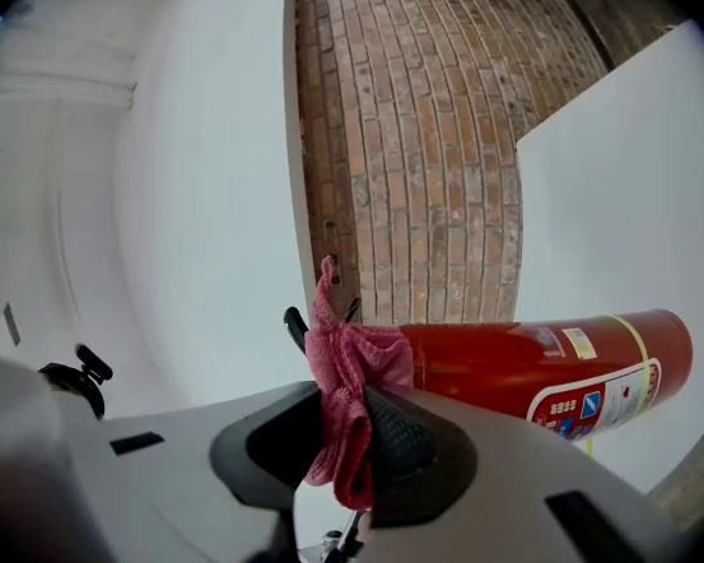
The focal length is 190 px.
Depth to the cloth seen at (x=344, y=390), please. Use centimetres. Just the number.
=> 9.2
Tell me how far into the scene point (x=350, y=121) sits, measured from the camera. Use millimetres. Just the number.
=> 535
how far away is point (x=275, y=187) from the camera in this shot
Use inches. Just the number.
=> 20.1
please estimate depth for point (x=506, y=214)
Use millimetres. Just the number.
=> 488
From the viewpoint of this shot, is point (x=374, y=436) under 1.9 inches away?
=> nope
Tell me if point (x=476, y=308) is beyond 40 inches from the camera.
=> nope
